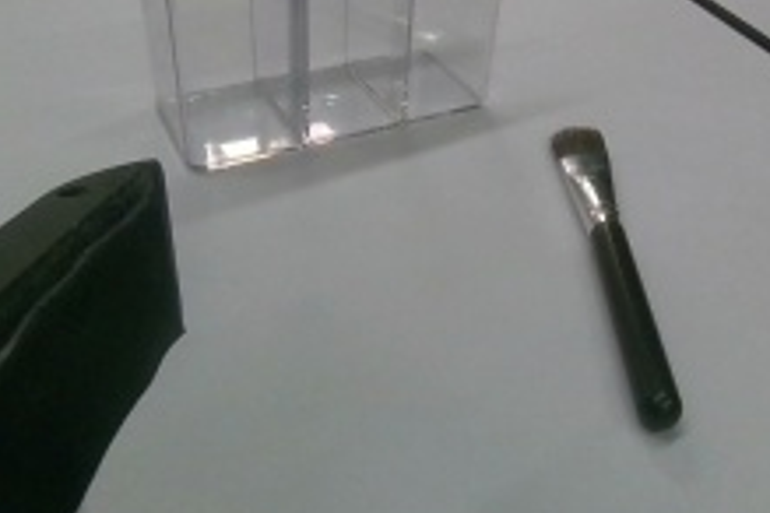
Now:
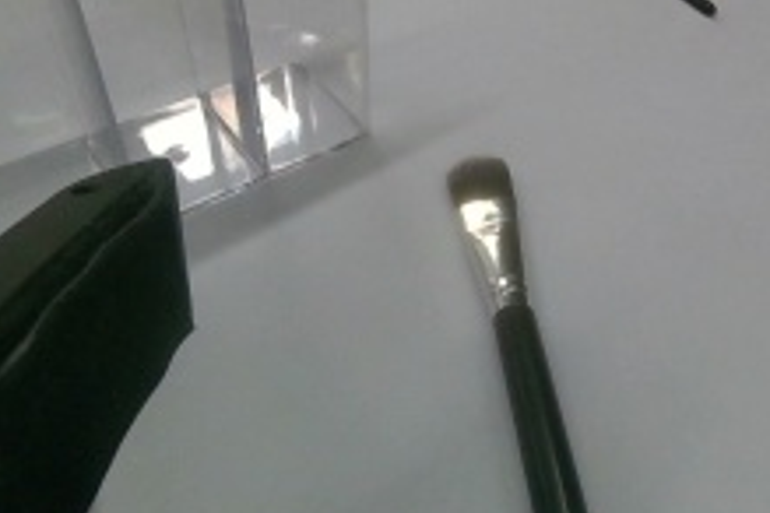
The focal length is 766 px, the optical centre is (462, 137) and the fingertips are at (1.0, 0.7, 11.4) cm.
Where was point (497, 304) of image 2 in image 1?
[593, 222]
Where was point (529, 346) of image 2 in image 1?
[620, 252]
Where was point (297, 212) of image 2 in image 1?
[426, 151]
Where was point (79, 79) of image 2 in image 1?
[290, 25]
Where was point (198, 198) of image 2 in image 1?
[348, 133]
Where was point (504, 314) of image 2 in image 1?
[599, 229]
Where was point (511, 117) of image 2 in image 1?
[605, 106]
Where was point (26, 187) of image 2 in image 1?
[224, 109]
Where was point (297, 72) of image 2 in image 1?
[423, 57]
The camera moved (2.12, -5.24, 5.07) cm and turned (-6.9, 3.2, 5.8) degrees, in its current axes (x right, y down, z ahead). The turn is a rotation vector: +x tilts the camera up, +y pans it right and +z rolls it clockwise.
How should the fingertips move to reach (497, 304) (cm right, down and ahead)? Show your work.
Same point in image 1: (593, 222)
Lens distortion: small
Corrected for the turn = (593, 222) rotated by (6.9, -3.2, -5.8) degrees = (552, 118)
Disparity in y = 118 - 304 = -186 px
Pixels from centre = 118 - 137 = -19 px
Depth = (focal length · move down - pixels from centre · move ahead) / disparity = (766 · (-5.24) - (-19) · 5.07) / (-186) = (-4013.84 - (-96.33)) / (-186) = -3917.51 / (-186) = 21.1 cm
Right of the camera = (x - centre x) · depth / focal length = (497 - 462) · 21.1 / 766 = 1.0 cm
Down from the camera = (y - centre y) · depth / focal length = (304 - 137) · 21.1 / 766 = 4.6 cm
Offset = (right, down, depth) - fingertips = (1.0, 4.6, 21.1) - (1.0, 0.7, 11.4) = (0.0, 3.9, 9.7) cm
Would closing now pinch that exact spot? no
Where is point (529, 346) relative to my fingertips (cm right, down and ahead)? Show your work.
Same point in image 1: (620, 252)
Lens distortion: small
Corrected for the turn = (620, 252) rotated by (6.9, -3.2, -5.8) degrees = (581, 144)
Disparity in y = 144 - 346 = -202 px
Pixels from centre = 144 - 137 = 7 px
Depth = (focal length · move down - pixels from centre · move ahead) / disparity = (766 · (-5.24) - 7 · 5.07) / (-202) = (-4013.84 - 35.49) / (-202) = -4049.33 / (-202) = 20.0 cm
Right of the camera = (x - centre x) · depth / focal length = (529 - 462) · 20.0 / 766 = 1.7 cm
Down from the camera = (y - centre y) · depth / focal length = (346 - 137) · 20.0 / 766 = 5.5 cm
Offset = (right, down, depth) - fingertips = (1.7, 5.5, 20.0) - (1.0, 0.7, 11.4) = (0.7, 4.8, 8.6) cm
Would closing now pinch that exact spot? no
